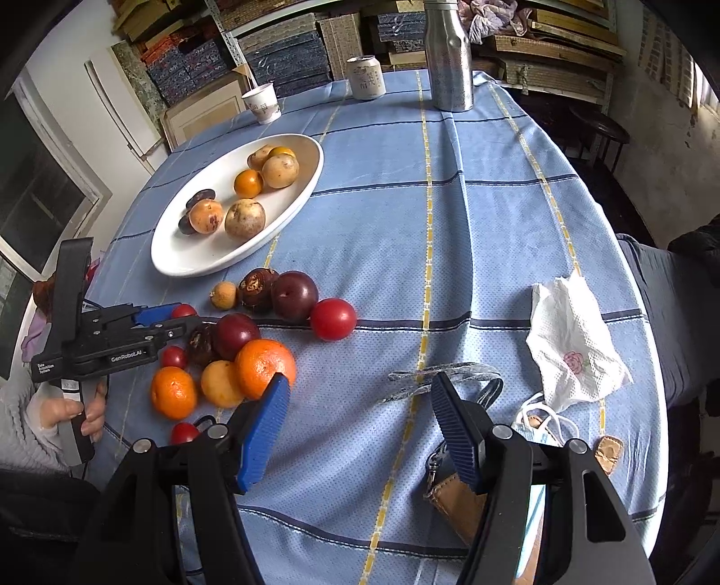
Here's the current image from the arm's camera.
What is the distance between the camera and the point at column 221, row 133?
approximately 54.0 cm
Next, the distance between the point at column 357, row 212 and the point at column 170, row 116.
approximately 164.9 cm
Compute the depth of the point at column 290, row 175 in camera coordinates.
approximately 28.9 cm
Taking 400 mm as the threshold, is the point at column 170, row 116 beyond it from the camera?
yep
